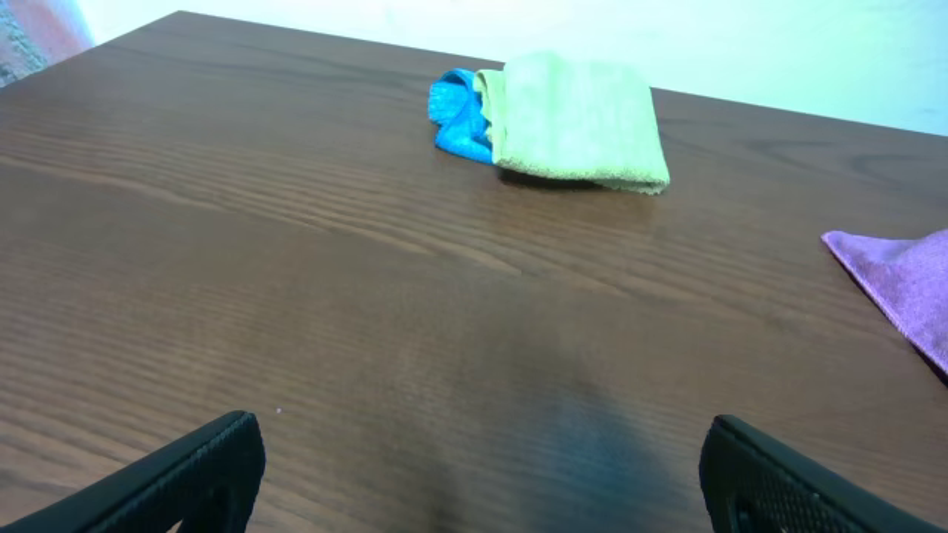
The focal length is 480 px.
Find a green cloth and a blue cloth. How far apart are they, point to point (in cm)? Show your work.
Green cloth: at (568, 110), depth ~ 38.2 cm
Blue cloth: at (462, 139), depth ~ 41.3 cm
Difference in the image plane ~ 8.6 cm
Depth difference = 41.3 - 38.2 = 3.1 cm
Straight-line distance = sqrt(difference in the image plane**2 + depth difference**2) = sqrt(8.6**2 + 3.1**2) = 9.1 cm
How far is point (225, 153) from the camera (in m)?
0.41
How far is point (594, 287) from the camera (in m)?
0.32
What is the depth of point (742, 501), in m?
0.08
